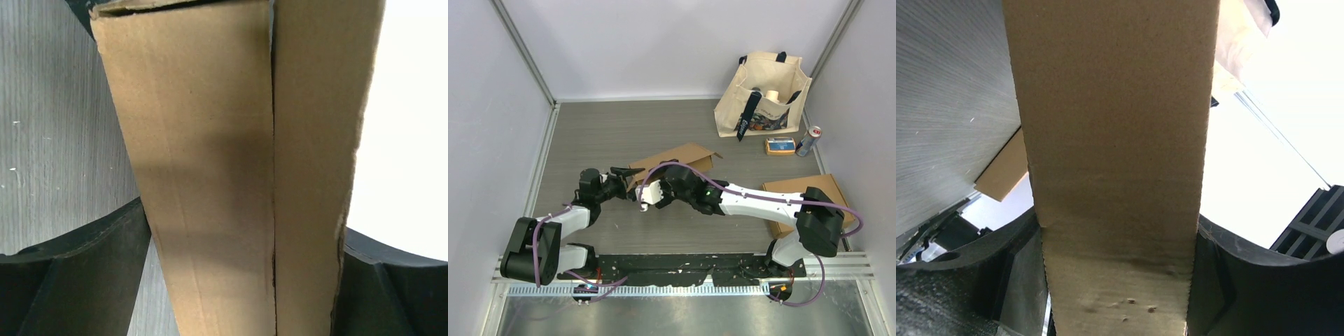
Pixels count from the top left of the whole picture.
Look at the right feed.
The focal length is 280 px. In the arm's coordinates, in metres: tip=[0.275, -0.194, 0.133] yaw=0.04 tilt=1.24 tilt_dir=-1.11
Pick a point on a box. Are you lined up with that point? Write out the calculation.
Box: pixel (1113, 140)
Spot straight below the gripper: (906, 46)
Gap right in the image: about 0.037 m
Gap up in the image: about 0.055 m, ignoring height (the point only appears below the landing spot because of the viewpoint)
Image right, in the arm's axes = (cos(yaw), sin(yaw)) = (cos(0.04), sin(0.04)) = (0.999, 0.040)
Image up, in the arm's axes = (-sin(yaw), cos(yaw)) = (-0.040, 0.999)
Move = gap right * image right + gap up * image up = 0.037 * (0.999, 0.040) + 0.055 * (-0.040, 0.999) = (0.035, 0.056) m
Target = tip + move = (0.275, -0.194) + (0.035, 0.056) = (0.310, -0.138) m
Length of the move = sqrt(0.035^2 + 0.056^2) = 0.066 m
Lined up (within 0.02 m)? 0.066 >= 0.02, so no
